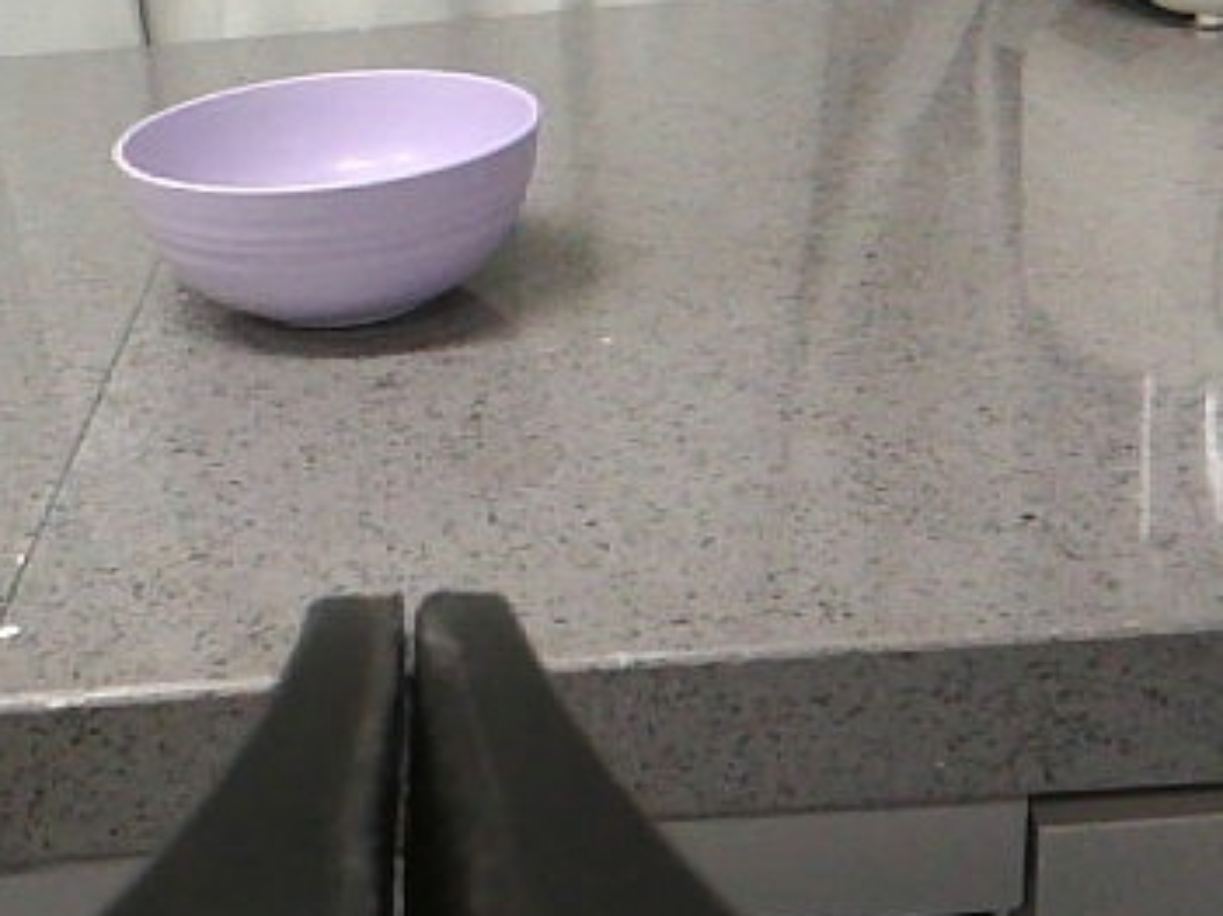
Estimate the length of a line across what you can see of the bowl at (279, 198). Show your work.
Real span ~ 11.5 cm
Edges: (130, 198), (520, 198)
Apparent span = 520 - 130 = 390 px
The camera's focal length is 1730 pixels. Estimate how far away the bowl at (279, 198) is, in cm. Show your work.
Depth = focal length * real span / apparent span = 1730 * 11.5 / 390 = 51.0 cm
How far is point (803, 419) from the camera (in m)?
0.447
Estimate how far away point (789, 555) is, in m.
0.386
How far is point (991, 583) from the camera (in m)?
0.368
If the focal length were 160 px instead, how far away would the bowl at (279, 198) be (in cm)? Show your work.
Depth = focal length * real span / apparent span = 160 * 11.5 / 390 = 4.7 cm
